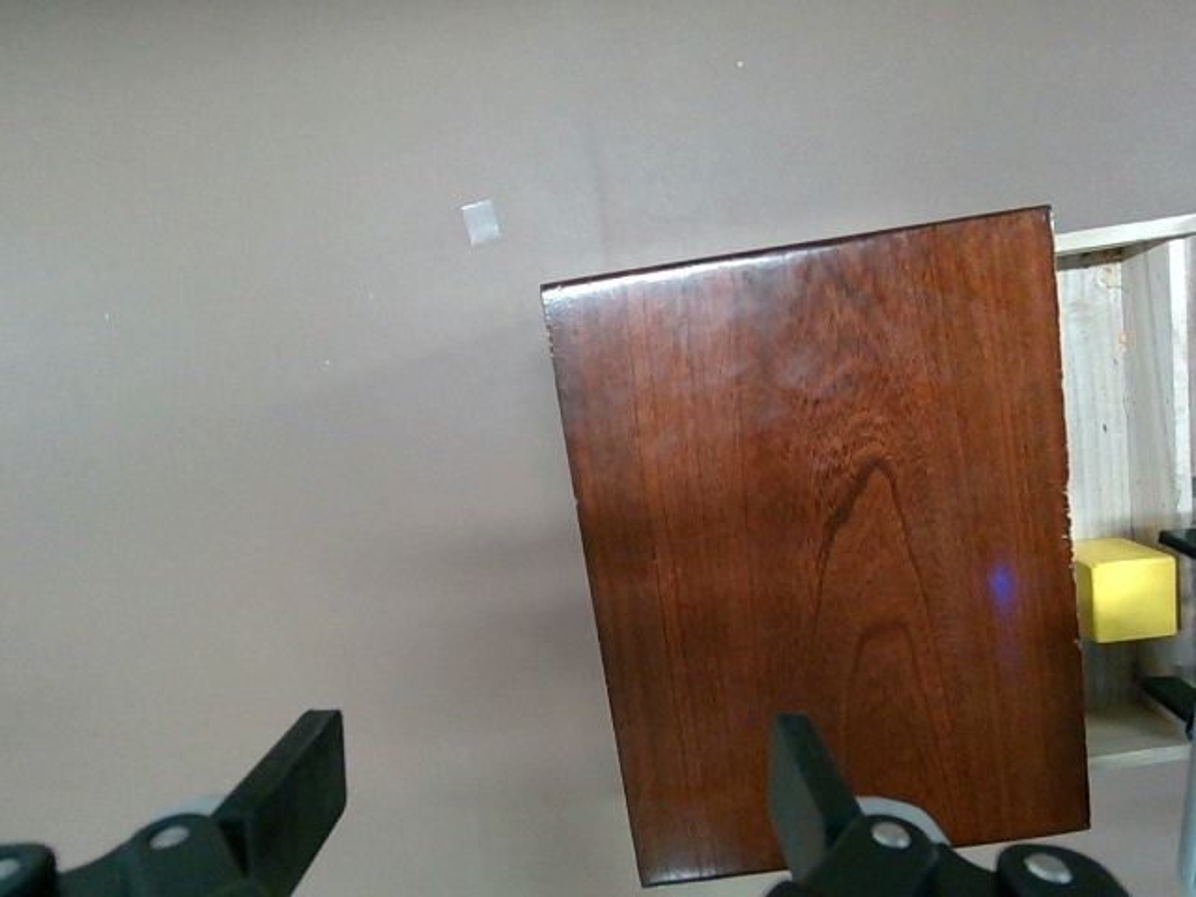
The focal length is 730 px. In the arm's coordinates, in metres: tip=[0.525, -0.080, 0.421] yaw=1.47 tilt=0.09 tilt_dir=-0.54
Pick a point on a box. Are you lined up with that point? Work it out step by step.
Box: at (823, 544)
Where the gripper would land: (600, 504)
Offset right in the image ≈ 0.116 m
Offset up in the image ≈ -0.023 m
Image right, in the arm's axes = (cos(yaw), sin(yaw)) = (cos(1.47), sin(1.47)) = (0.101, 0.995)
Image up, in the arm's axes = (-sin(yaw), cos(yaw)) = (-0.995, 0.101)
Move = offset right × image right + offset up × image up = 0.116 × (0.101, 0.995) + (-0.023) × (-0.995, 0.101) = (0.035, 0.113) m
Target = tip + move = (0.525, -0.080) + (0.035, 0.113) = (0.560, 0.033) m
Length of the move = √(0.035² + 0.113²) = 0.118 m
Lined up (within 0.02 m)? 0.118 ≥ 0.02, so no
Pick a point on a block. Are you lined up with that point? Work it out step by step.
Block: at (1127, 591)
Where the gripper would land: (600, 504)
Offset right in the image ≈ 0.305 m
Offset up in the image ≈ -0.066 m
Image right, in the arm's axes = (cos(yaw), sin(yaw)) = (cos(1.47), sin(1.47)) = (0.101, 0.995)
Image up, in the arm's axes = (-sin(yaw), cos(yaw)) = (-0.995, 0.101)
Move = offset right × image right + offset up × image up = 0.305 × (0.101, 0.995) + (-0.066) × (-0.995, 0.101) = (0.096, 0.297) m
Target = tip + move = (0.525, -0.080) + (0.096, 0.297) = (0.621, 0.217) m
Length of the move = √(0.096² + 0.297²) = 0.312 m
Lined up (within 0.02 m)? 0.312 ≥ 0.02, so no
